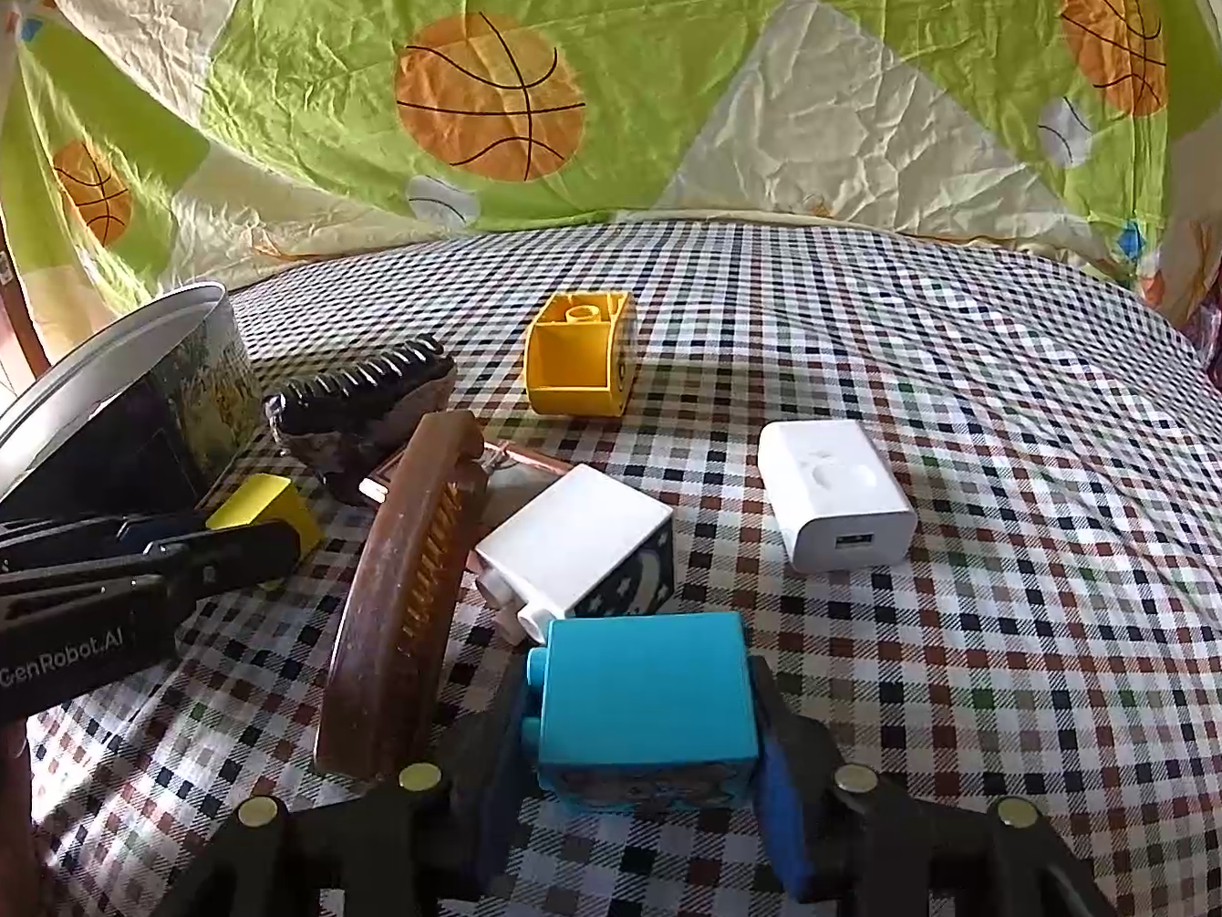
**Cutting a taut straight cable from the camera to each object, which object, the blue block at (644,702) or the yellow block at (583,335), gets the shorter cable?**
the blue block

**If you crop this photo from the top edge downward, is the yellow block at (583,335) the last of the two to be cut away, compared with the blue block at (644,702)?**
no

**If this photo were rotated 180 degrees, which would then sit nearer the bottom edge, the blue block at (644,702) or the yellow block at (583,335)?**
the yellow block

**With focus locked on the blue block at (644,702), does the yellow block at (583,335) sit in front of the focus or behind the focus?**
behind the focus

